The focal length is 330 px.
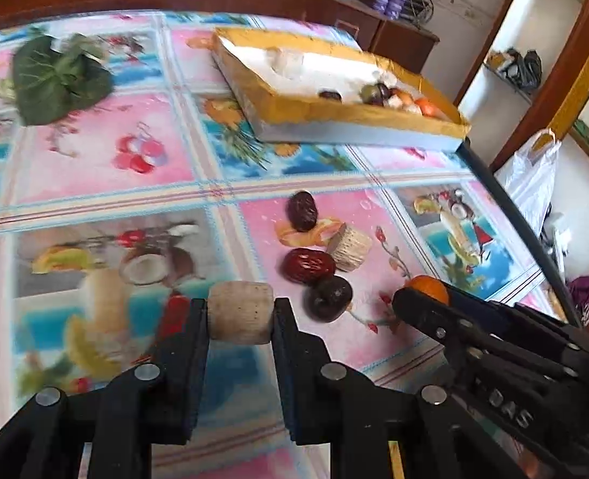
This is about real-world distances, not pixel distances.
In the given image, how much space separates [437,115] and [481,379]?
391 millimetres

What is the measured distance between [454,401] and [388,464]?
0.026 meters

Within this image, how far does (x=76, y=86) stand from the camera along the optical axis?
220 mm

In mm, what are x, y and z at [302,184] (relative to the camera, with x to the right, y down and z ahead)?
(7, -42, 253)

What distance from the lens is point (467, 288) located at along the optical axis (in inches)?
9.75

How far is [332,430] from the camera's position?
0.233 ft

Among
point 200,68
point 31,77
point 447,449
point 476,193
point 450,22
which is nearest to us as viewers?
point 447,449

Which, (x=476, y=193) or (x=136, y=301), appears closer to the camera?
(x=136, y=301)

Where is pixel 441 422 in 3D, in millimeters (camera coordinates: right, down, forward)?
(35, 42, 62)

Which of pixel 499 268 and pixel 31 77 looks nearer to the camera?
pixel 31 77

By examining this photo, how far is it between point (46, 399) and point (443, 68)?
69.79 inches

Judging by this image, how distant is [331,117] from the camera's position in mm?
264

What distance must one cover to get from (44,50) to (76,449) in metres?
0.287

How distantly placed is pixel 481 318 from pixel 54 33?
0.523m

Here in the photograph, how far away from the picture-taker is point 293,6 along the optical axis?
1088 millimetres

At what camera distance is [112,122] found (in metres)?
0.229

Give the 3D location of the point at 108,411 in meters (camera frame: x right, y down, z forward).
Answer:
(-0.040, 0.040, 0.059)

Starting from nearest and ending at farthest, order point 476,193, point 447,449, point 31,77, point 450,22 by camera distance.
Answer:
1. point 447,449
2. point 31,77
3. point 476,193
4. point 450,22

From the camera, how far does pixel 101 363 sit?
0.131m

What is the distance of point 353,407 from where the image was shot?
0.069 metres

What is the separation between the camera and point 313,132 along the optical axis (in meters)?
0.275

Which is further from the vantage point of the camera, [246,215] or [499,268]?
[499,268]

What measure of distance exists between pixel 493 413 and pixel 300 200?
167 millimetres
